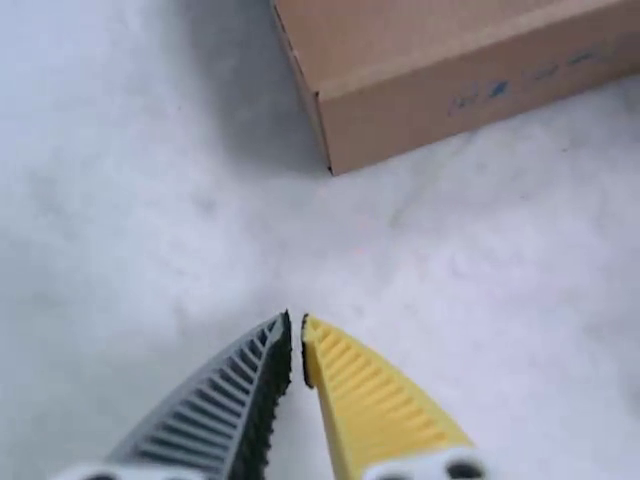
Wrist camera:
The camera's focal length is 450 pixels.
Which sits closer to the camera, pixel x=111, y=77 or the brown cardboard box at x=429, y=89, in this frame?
The brown cardboard box at x=429, y=89

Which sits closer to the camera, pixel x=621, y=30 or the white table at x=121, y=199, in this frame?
Pixel x=621, y=30

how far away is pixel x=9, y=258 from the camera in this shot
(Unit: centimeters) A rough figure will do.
15 centimeters

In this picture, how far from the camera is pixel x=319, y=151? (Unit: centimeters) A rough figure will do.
15 centimeters

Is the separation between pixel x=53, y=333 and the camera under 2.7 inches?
No

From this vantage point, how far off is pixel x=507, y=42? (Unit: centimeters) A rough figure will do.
10 centimeters

